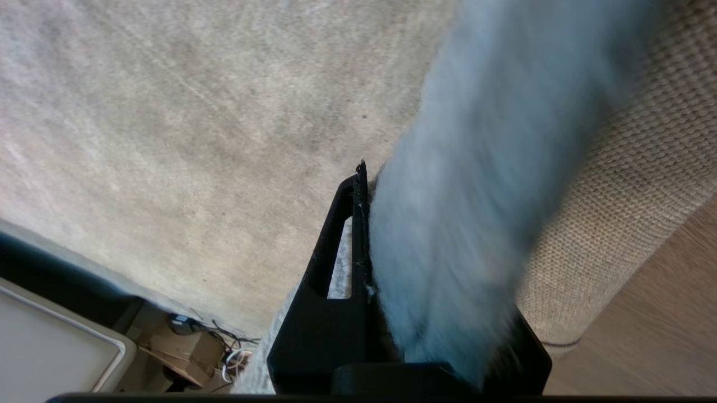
Quick one: depth of the surface at 432,52 in millimeters?

219 millimetres

please estimate depth for the surface at 429,52
Report lengths in millimeters.

219 millimetres

Tell me the distance from the viewpoint to the surface at 415,86. Report lengths in millimeters.

241 millimetres

is the camera less than 400 millimetres away from the surface at 412,83
Write 1 for yes and 0 for no.

1

What's the spatial distance between the surface at 412,83 and the surface at 429,52 in millimeters?

25 millimetres

